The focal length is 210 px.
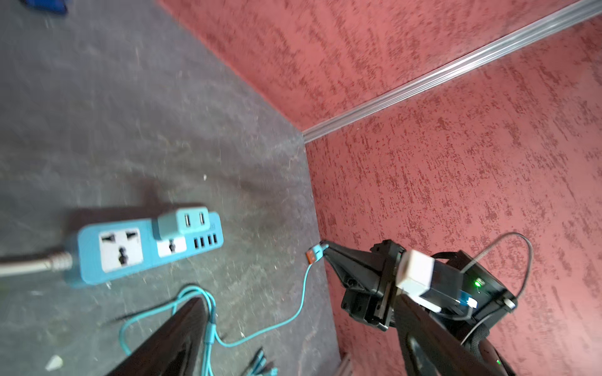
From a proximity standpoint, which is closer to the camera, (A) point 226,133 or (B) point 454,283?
(B) point 454,283

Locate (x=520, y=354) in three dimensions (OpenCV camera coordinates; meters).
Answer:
(0.522, 0.370, 0.496)

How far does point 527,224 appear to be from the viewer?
1.729 ft

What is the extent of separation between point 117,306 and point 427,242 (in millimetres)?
697

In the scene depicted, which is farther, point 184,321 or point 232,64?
point 232,64

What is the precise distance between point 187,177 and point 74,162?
0.412 ft

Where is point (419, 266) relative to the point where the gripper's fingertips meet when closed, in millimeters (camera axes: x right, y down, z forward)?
(113, 19, 102)

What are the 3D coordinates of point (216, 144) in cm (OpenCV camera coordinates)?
(-15.6, -7.5, 40.1)

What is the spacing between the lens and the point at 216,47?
0.479 metres

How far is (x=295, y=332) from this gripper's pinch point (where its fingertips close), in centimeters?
44.5

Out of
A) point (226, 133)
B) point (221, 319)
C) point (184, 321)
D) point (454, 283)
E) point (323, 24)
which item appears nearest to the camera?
point (184, 321)

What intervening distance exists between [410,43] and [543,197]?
49.2 cm

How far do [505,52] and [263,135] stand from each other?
0.728 meters

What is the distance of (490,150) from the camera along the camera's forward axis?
589mm

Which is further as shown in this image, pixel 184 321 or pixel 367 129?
pixel 367 129

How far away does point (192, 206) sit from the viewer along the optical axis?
322 mm

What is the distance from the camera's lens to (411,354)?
0.271ft

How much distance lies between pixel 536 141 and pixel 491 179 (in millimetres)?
131

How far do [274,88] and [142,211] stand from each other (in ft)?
1.578

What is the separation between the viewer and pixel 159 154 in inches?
11.69

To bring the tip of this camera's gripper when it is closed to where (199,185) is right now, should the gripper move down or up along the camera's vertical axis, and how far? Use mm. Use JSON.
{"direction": "up", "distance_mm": 52}

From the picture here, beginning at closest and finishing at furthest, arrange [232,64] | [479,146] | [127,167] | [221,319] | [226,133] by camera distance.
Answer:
[127,167], [221,319], [226,133], [232,64], [479,146]

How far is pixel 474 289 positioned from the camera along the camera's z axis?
0.267 metres

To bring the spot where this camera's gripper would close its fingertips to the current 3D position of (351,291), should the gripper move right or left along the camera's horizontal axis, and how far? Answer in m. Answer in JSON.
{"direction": "right", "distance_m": 0.075}

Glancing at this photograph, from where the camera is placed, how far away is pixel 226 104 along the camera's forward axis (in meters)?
0.458

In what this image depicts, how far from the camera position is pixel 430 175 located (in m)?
0.648

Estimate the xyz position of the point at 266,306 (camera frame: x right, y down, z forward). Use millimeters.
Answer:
(-62, 214, 405)
